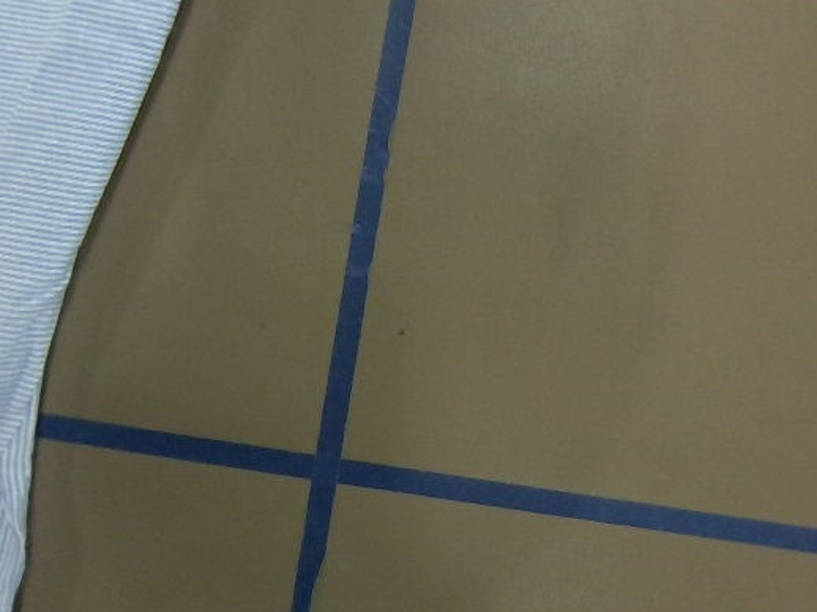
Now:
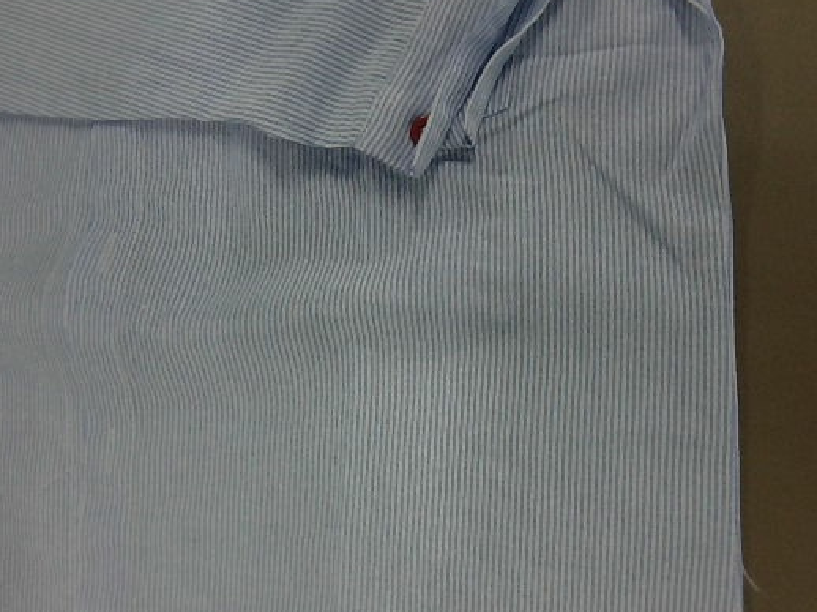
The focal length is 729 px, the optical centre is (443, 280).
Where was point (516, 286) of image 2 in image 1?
out of view
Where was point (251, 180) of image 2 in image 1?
out of view
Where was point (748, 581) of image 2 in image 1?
out of view
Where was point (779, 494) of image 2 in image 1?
out of view
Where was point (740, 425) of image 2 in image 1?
out of view
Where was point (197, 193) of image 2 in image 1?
out of view
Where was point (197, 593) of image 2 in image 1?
out of view
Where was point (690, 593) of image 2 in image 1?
out of view
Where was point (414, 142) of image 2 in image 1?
out of view
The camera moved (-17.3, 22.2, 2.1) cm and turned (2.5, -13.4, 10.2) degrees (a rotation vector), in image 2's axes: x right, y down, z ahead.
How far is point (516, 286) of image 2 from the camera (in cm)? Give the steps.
Match in image 1: out of view, so can't triangulate
Depth by eye ≈ 28.8 cm
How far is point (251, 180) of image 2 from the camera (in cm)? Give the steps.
Match in image 1: out of view, so can't triangulate
Depth by eye ≈ 31.7 cm
